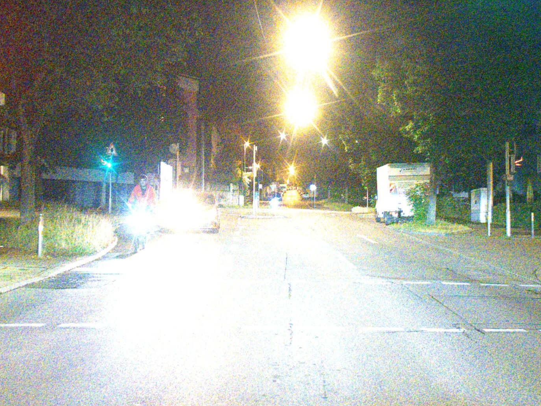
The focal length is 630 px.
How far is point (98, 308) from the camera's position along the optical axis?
341 inches

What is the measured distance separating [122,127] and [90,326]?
44.6 m

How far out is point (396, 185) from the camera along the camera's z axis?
31275 millimetres

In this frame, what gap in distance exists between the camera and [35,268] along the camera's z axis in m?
12.3

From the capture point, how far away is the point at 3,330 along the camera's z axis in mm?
7308

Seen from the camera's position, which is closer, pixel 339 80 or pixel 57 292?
pixel 57 292

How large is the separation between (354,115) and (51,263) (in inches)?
1445

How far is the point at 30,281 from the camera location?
35.7 ft

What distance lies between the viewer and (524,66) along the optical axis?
90.0 feet

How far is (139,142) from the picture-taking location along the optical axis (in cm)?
4847

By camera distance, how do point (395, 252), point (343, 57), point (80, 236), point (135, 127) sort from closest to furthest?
1. point (80, 236)
2. point (395, 252)
3. point (343, 57)
4. point (135, 127)

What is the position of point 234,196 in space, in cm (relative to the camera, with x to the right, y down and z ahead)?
(-419, -76, 7381)

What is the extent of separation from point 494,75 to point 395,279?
19.8m

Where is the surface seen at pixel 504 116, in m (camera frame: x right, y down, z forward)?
(9.81, -3.45, 26.03)

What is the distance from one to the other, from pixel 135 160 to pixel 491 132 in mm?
31735

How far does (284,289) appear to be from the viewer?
1040cm

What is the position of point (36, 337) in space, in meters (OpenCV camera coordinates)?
(-2.46, 1.35, 6.86)

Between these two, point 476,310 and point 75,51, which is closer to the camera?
point 476,310

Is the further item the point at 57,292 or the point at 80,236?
the point at 80,236

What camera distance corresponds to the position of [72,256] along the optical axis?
14277 mm

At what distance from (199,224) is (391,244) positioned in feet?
25.4

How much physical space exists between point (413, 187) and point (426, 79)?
7478 mm

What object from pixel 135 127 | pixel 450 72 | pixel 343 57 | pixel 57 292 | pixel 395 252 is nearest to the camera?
pixel 57 292
